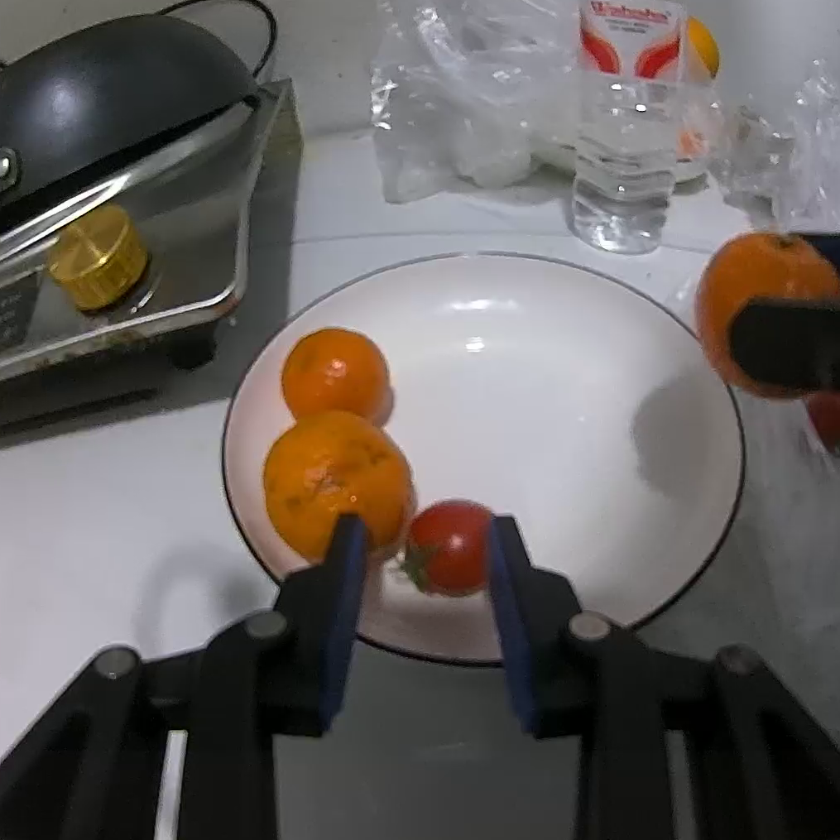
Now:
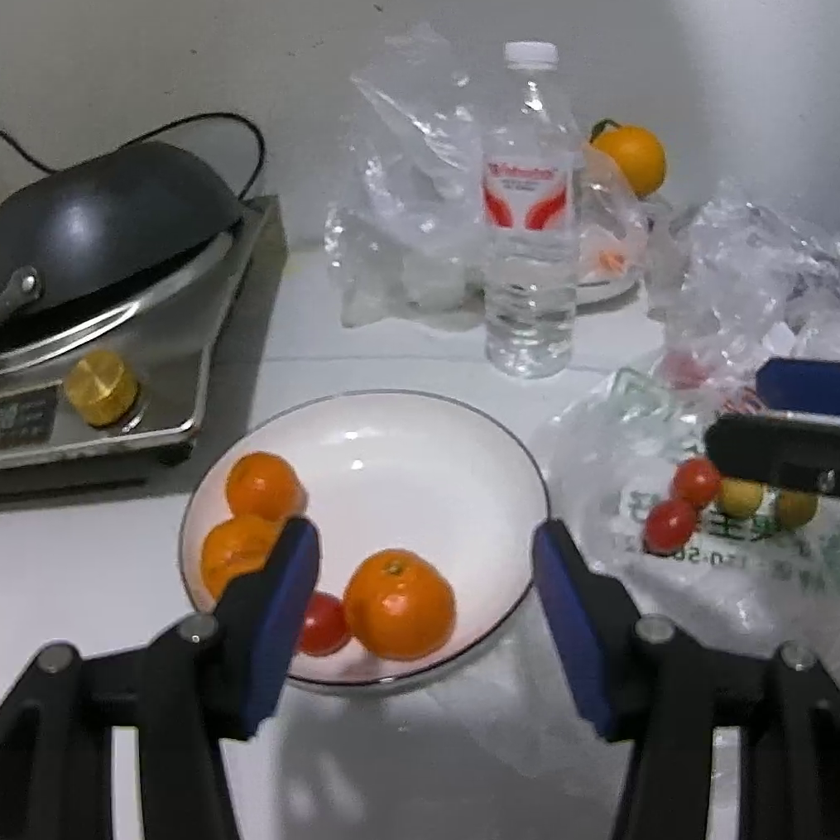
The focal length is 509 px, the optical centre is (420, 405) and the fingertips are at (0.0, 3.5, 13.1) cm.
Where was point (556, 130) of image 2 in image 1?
out of view
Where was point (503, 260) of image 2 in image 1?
[601, 115]
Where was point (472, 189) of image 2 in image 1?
[562, 35]
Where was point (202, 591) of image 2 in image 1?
[264, 526]
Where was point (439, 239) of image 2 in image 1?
[516, 92]
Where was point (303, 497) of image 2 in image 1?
[390, 394]
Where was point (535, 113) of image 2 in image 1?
out of view
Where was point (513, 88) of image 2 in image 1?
out of view
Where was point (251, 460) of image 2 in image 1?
[316, 340]
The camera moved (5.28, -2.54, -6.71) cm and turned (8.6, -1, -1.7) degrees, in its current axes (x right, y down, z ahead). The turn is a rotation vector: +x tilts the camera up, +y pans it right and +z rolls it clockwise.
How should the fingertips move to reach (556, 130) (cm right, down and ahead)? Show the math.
Match in image 1: out of view, so can't triangulate
Estimated depth ≈ 26.1 cm
Right of the camera ≈ 8.0 cm
Down from the camera ≈ -16.2 cm
Offset = (right, down, depth) − fingertips = (8.0, -16.2, 26.1) − (0.0, 3.5, 13.1) = (8.0, -19.7, 13.0) cm
Is that point where the fingertips would close? no
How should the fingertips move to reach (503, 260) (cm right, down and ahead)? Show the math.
Match in image 1: (601, 115)
Lens distortion: too large to triangulate
Estimated depth ≈ 30.9 cm
Right of the camera ≈ 5.2 cm
Down from the camera ≈ -9.2 cm
Offset = (right, down, depth) − fingertips = (5.2, -9.2, 30.9) − (0.0, 3.5, 13.1) = (5.2, -12.7, 17.8) cm
Is that point where the fingertips would close? no
